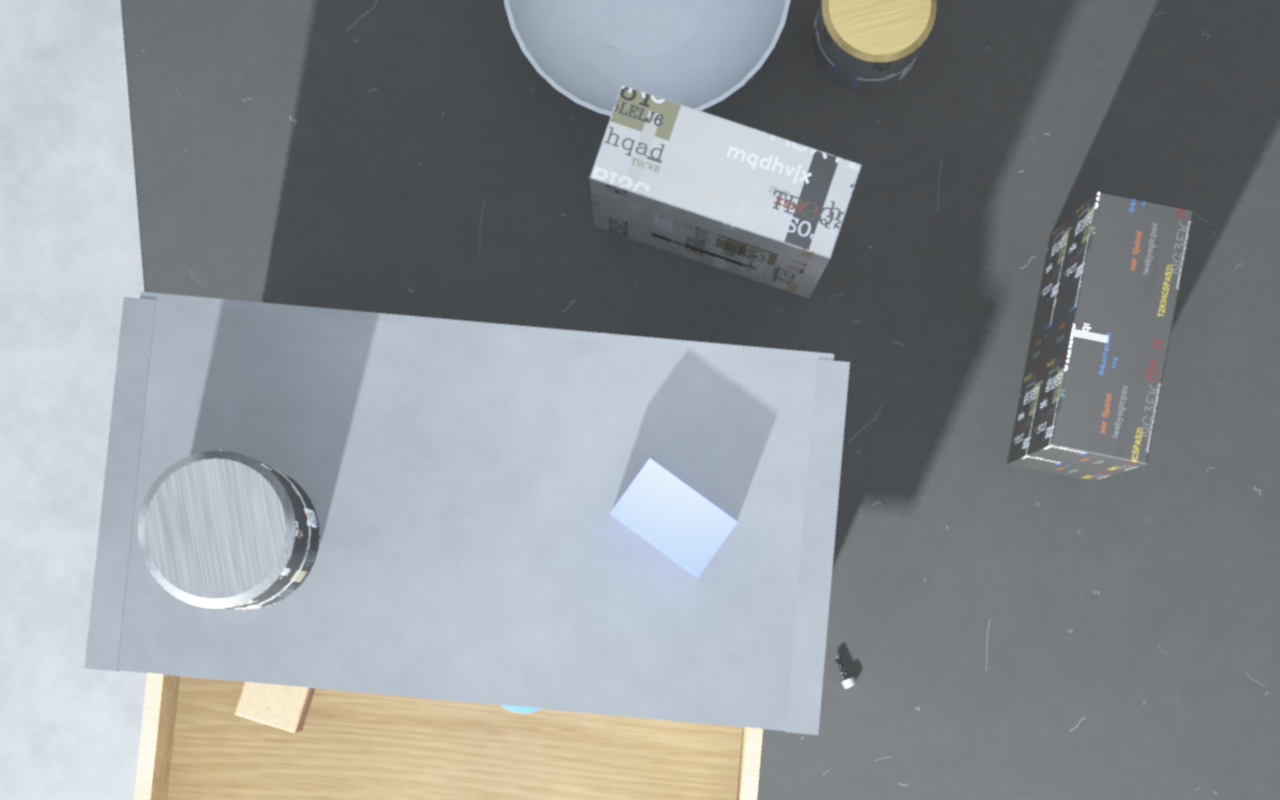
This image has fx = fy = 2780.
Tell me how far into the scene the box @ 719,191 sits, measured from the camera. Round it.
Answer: 1.7 meters
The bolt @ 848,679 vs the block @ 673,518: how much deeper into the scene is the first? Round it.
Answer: 0.5 meters
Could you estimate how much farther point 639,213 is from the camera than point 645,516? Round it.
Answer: 0.4 meters
